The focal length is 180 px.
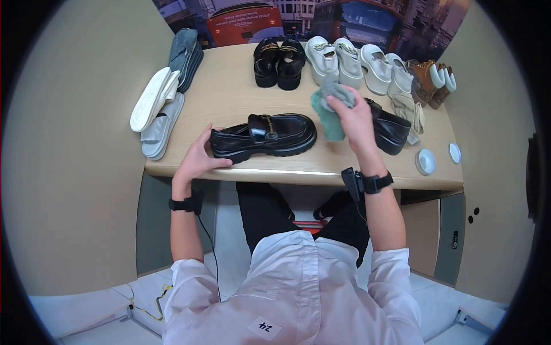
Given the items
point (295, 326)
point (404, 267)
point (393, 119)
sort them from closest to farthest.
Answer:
point (295, 326) → point (404, 267) → point (393, 119)

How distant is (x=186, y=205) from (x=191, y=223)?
4.6 centimetres

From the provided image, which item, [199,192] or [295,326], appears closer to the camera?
[295,326]

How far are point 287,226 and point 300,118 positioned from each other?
1.637ft

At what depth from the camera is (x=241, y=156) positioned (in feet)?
1.447

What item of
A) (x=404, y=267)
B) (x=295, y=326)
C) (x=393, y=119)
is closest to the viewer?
(x=295, y=326)

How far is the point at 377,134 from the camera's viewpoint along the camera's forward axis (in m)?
0.400

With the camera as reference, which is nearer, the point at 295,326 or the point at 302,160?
the point at 295,326

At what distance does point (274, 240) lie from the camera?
557 mm

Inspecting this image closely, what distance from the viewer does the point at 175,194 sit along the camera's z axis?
364 mm

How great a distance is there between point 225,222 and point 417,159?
1.129 meters

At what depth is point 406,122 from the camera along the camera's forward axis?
0.338 m

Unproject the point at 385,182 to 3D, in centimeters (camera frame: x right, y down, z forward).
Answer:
(21.7, 1.1, 28.6)

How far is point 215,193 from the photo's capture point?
1175mm

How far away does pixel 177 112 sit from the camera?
1.672 feet

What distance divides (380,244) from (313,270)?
0.157 m

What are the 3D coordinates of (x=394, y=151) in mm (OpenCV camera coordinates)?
(352, -74, 412)

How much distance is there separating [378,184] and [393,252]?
14.3 cm

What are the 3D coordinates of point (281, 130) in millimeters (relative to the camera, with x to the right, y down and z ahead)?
(23, -105, 391)

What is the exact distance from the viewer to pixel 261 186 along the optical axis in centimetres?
78.8

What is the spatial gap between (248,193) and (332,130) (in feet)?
1.504

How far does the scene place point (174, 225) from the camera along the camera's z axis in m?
0.368

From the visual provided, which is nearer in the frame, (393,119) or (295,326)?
(295,326)
